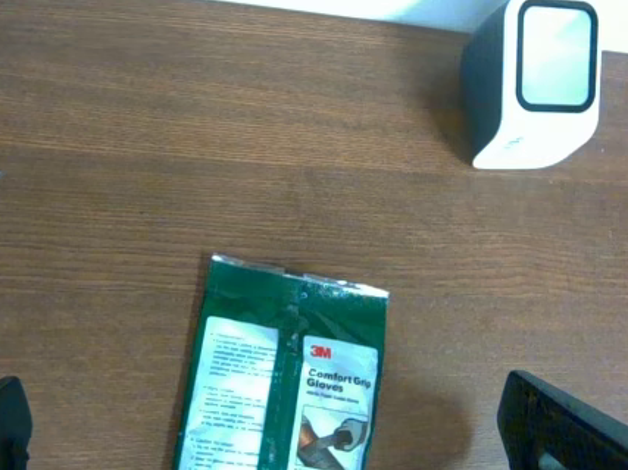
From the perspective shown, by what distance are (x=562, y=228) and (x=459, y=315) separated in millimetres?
136

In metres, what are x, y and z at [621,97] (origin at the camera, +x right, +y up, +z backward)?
(0.309, 0.139, -0.510)

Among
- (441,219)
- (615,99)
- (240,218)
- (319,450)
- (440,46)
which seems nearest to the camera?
(319,450)

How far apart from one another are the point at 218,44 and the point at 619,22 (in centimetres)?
38.1

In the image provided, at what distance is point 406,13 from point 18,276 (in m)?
0.39

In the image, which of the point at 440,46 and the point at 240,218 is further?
the point at 440,46

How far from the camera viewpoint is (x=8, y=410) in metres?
0.08

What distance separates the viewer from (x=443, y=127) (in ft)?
1.44

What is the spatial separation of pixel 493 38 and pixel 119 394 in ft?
1.27

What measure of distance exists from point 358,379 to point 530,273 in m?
0.18

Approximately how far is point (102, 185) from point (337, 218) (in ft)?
0.60

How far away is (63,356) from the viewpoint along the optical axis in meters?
0.30

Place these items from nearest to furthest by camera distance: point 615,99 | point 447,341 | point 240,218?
point 240,218, point 447,341, point 615,99

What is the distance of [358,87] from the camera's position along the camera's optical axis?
0.42m

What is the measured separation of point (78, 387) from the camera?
30.1 centimetres

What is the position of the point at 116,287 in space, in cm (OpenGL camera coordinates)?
(-13.8, -3.7, -32.4)

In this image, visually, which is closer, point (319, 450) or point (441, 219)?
point (319, 450)

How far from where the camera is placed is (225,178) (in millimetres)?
367

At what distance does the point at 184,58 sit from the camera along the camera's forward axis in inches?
15.05

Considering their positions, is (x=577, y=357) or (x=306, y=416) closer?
(x=306, y=416)

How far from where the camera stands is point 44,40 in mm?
352

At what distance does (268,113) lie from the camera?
392 millimetres

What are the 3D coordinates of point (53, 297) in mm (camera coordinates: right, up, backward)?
(-178, -43, -310)
